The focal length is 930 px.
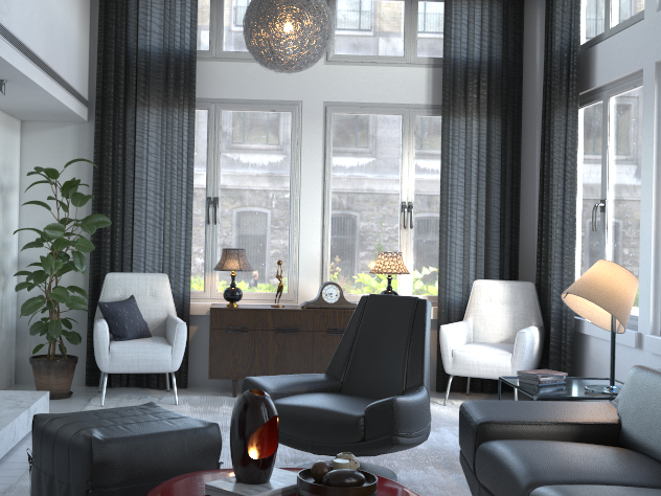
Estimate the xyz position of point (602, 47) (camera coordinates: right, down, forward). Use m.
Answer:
(1.69, -1.25, 5.85)

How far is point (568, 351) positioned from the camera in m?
6.05

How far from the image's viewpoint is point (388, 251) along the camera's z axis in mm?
6831

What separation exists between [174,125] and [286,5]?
1853 millimetres

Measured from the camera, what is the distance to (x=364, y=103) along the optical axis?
22.2 feet

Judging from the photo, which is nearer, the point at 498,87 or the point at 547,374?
the point at 547,374

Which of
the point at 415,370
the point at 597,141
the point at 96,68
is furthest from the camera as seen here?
the point at 96,68

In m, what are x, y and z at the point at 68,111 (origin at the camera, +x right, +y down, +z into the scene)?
(-1.72, -0.90, 5.99)

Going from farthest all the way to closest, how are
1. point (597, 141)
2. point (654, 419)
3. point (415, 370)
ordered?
point (597, 141) → point (415, 370) → point (654, 419)

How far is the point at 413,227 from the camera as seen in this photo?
683 cm

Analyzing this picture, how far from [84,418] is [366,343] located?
1518 mm

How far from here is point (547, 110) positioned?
653 cm

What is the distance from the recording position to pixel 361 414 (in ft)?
12.8

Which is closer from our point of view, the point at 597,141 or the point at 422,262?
the point at 597,141

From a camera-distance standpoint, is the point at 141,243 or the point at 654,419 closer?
the point at 654,419

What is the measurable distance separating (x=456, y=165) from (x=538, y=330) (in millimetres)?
1303

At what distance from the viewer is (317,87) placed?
22.1ft

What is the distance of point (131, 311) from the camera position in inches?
239

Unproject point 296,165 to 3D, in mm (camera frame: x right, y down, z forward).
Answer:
(-249, -597, 6727)

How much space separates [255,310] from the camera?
6228mm

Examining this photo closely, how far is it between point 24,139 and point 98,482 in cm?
391

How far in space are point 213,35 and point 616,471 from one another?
4.57m

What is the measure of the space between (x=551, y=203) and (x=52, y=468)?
162 inches
